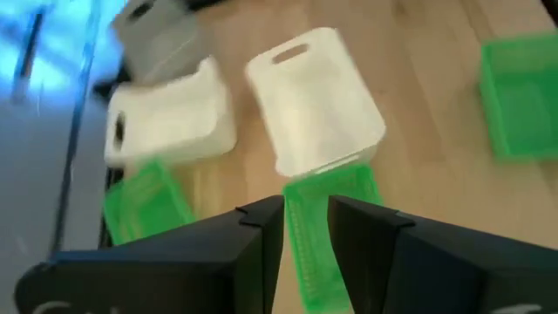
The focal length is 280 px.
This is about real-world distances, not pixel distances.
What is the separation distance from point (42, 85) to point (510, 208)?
2.782 m

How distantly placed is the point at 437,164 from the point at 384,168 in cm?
6.1

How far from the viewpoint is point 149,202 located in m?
0.444

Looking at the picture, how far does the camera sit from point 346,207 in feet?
0.289

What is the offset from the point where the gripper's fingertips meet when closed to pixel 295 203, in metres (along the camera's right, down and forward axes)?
(0.007, 0.038, 0.253)

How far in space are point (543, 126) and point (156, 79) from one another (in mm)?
569

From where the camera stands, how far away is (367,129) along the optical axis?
37.9 centimetres

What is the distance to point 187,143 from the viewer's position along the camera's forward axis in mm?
413

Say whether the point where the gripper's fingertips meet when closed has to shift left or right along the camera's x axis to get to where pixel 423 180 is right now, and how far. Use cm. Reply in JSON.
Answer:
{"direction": "right", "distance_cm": 16.3}

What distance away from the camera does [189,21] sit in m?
0.498

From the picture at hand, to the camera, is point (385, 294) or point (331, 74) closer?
point (385, 294)

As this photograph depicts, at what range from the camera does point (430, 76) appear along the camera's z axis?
0.381m

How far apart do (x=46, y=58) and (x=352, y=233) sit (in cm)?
294.5

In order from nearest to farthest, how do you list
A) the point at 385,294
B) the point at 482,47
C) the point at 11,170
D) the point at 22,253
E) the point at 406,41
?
the point at 385,294, the point at 482,47, the point at 406,41, the point at 22,253, the point at 11,170

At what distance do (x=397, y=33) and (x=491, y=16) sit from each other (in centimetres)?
12.2

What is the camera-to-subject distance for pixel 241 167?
1.375ft

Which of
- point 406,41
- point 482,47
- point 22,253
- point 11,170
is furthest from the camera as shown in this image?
point 11,170

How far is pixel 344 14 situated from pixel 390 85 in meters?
0.151

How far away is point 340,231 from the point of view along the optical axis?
0.091m

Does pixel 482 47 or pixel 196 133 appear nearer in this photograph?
pixel 482 47

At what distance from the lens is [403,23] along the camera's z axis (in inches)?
16.47

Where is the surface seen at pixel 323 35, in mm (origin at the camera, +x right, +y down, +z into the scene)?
(65, -194, 441)

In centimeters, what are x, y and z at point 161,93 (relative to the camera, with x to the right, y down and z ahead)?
(-20.9, -11.4, 49.1)

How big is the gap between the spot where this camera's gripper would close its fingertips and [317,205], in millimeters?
266

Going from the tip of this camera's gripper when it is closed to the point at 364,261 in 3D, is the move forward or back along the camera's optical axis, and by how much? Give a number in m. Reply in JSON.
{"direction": "back", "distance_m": 0.036}

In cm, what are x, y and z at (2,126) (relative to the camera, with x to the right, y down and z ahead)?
(-205.7, -23.8, 206.0)
